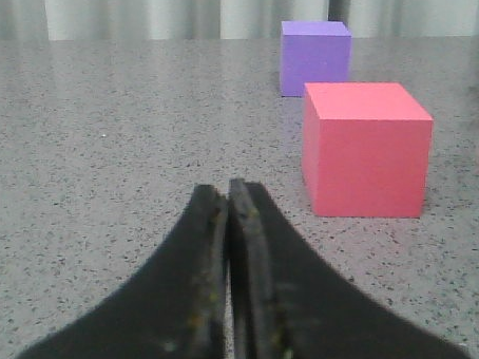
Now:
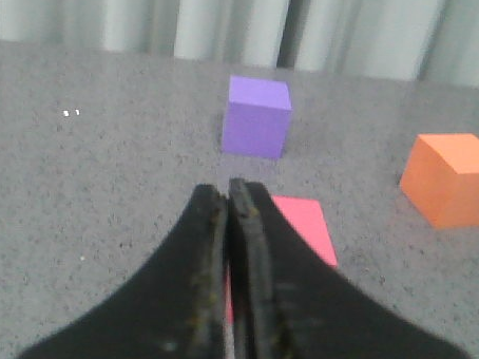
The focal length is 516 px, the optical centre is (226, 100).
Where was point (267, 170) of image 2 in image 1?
hidden
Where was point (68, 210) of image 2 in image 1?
[128, 145]
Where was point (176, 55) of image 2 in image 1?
[223, 37]
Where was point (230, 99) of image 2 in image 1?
[284, 35]
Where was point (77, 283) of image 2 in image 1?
[144, 194]
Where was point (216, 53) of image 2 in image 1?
[263, 33]
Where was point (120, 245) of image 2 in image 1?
[187, 166]
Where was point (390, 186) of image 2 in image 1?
[475, 107]
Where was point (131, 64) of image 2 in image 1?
[179, 47]
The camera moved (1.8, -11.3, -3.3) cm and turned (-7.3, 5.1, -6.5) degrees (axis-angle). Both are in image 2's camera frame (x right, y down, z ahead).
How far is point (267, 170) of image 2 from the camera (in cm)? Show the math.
Same point in image 1: hidden, so can't triangulate
Depth by eye ≈ 49.9 cm
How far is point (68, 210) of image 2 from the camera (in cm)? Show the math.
Same point in image 1: (128, 145)
Lens distortion: small
Corrected for the turn = (128, 145) rotated by (7.3, -5.1, 6.5) degrees = (79, 65)
Shift in y = 65 - 210 = -145 px
Pixels from centre = 65 - 100 = -35 px
Depth = (focal length * move down - pixels from centre * move ahead) / shift = (516 * (-11.3) - (-35) * (-3.3)) / (-145) = (-5830.8 - 115.5) / (-145) = -5946.3 / (-145) = 41.0 cm
